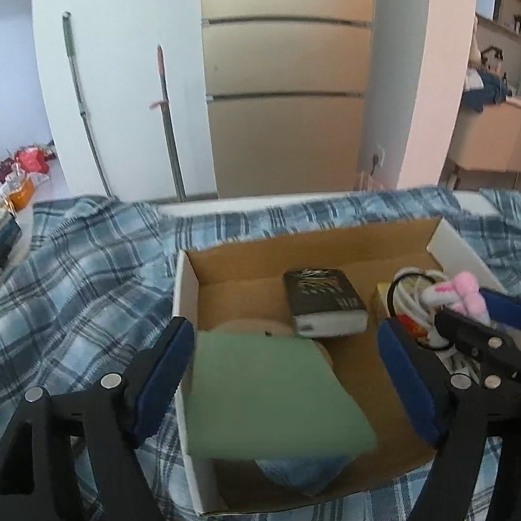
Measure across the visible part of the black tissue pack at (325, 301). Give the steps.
Physical size ≈ 4.6 cm
Edges: (288, 307), (359, 297)
Size in pixels = √((359 − 288)² + (307 − 297)²) = 72 px
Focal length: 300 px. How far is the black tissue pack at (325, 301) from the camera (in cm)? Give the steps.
Depth = focal length × physical size / size in pixels = 300 × 4.6 / 72 = 19.2 cm
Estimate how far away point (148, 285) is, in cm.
23.5
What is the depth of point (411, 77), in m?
0.981
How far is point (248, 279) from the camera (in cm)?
24.6
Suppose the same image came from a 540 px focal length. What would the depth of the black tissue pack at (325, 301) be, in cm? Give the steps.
Depth = focal length × physical size / size in pixels = 540 × 4.6 / 72 = 34.5 cm
